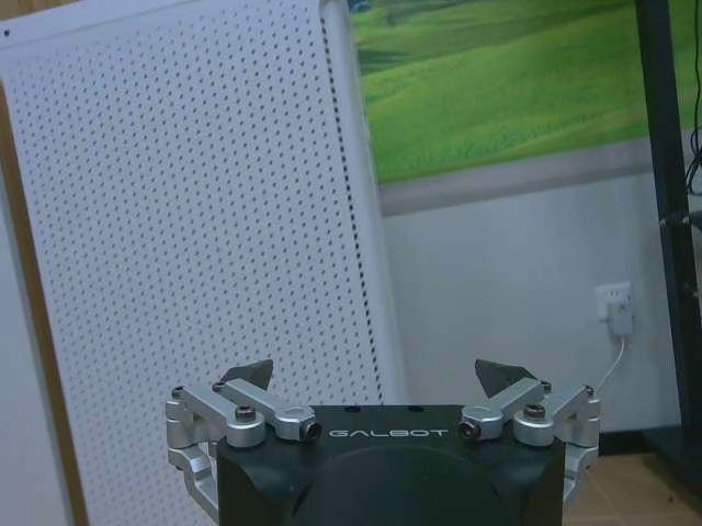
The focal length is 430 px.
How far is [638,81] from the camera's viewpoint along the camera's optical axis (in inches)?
39.78

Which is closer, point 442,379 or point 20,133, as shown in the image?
point 20,133

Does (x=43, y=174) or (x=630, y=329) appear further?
(x=630, y=329)

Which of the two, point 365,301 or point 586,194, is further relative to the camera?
point 586,194

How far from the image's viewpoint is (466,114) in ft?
3.524

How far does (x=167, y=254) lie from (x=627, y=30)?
3.712 ft

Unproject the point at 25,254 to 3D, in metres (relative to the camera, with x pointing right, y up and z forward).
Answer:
(-0.566, 0.027, 0.742)

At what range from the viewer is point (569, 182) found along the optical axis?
1.053 meters

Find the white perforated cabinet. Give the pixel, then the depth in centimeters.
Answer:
(197, 241), 64.6 centimeters

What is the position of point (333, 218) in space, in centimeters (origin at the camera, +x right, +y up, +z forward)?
(-2.6, 7.3, 61.7)

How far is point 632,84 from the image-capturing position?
1.013 meters

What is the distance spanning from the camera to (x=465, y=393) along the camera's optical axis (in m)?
1.137

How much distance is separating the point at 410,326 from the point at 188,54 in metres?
0.801

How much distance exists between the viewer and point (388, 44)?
42.78 inches

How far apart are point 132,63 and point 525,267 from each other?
3.080ft

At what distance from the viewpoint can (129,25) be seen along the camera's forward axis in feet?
2.074

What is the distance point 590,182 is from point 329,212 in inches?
29.95

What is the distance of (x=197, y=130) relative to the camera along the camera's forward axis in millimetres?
632
